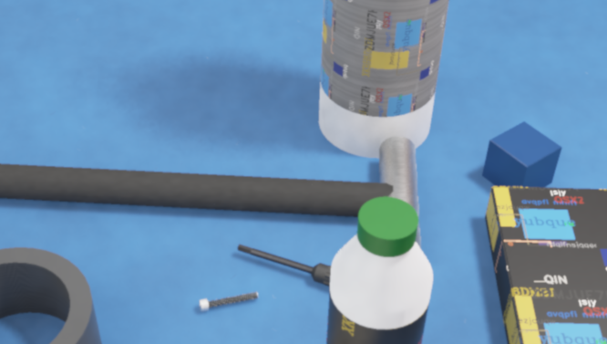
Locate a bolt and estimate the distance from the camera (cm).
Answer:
(226, 300), 58.3 cm

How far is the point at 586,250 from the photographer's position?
1.928 ft

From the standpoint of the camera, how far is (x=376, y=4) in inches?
23.81

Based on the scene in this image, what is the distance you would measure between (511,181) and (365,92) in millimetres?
122

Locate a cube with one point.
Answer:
(521, 158)

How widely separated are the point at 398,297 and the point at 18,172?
0.310 m

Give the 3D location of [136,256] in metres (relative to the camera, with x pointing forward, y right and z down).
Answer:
(0.616, -0.113, 0.057)

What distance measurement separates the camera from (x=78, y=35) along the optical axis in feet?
2.650

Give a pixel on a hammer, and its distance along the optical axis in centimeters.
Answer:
(198,186), 63.3 centimeters

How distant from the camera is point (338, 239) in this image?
0.632 meters

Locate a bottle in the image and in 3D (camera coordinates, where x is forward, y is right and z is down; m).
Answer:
(377,307), at (0.465, 0.038, 0.069)

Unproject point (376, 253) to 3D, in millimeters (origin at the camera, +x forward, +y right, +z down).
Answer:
(454, 36, 40)

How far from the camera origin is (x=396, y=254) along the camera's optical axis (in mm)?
454

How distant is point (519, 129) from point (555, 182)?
5.0 cm

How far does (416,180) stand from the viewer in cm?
65.5

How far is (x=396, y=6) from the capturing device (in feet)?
1.984

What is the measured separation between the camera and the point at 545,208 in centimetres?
61.5
